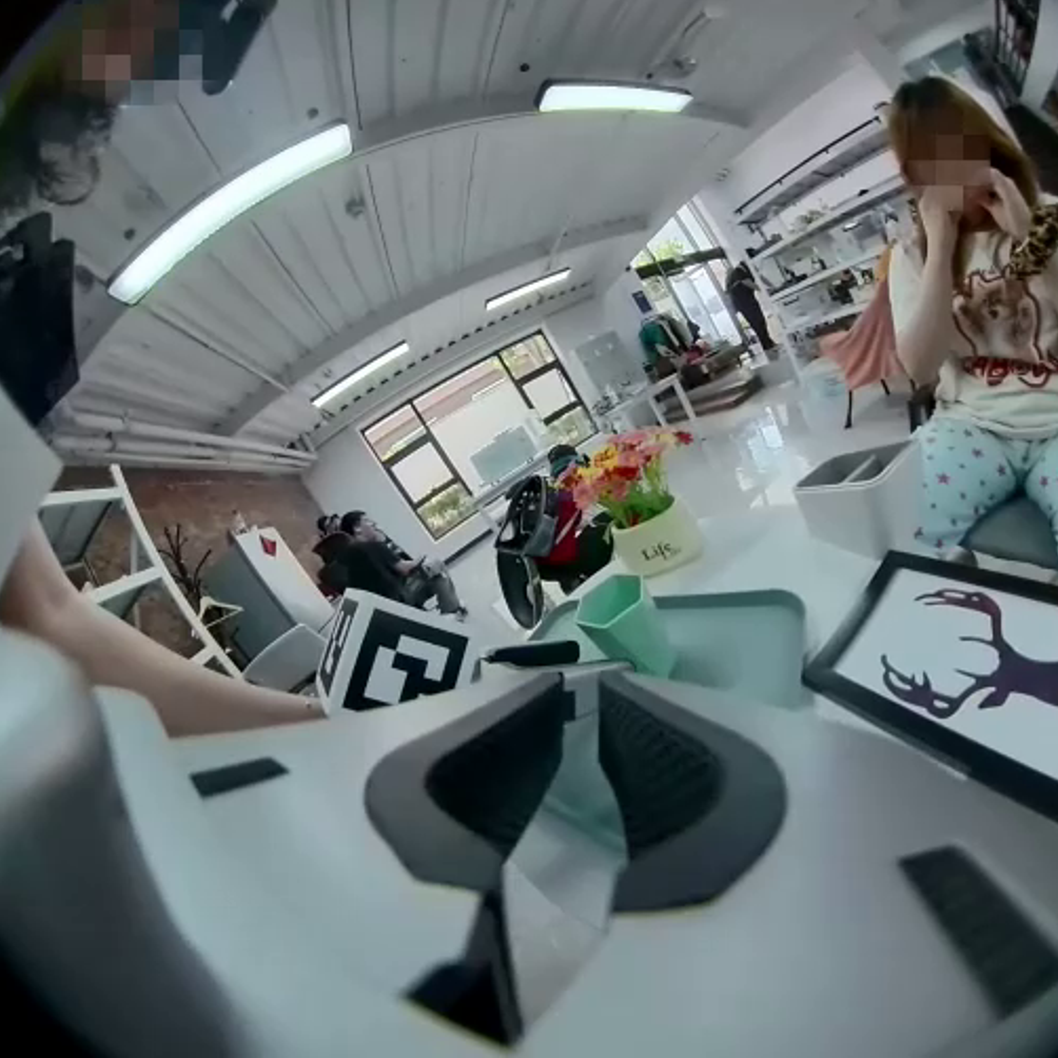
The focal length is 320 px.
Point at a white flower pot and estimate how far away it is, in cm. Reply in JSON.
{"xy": [658, 546], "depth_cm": 41.1}
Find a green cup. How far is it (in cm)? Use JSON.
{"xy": [620, 618], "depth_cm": 23.9}
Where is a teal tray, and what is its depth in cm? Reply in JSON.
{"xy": [742, 643], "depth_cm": 25.1}
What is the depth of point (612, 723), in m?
0.092
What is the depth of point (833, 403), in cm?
204.6
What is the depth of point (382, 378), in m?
3.657
